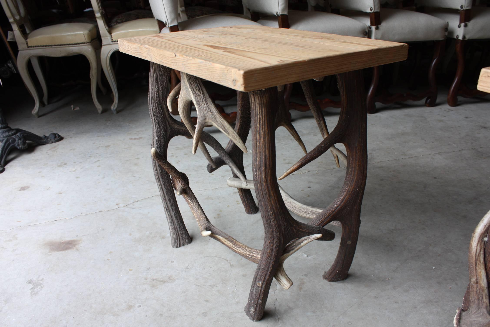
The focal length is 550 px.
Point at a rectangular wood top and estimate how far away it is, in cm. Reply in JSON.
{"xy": [261, 54], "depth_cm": 119.1}
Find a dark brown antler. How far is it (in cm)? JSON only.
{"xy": [223, 236], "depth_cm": 152.0}
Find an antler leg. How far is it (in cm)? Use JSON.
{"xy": [270, 201], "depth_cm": 126.4}
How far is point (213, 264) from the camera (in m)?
1.585
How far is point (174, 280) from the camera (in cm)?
152.7
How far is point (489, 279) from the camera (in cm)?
112.4
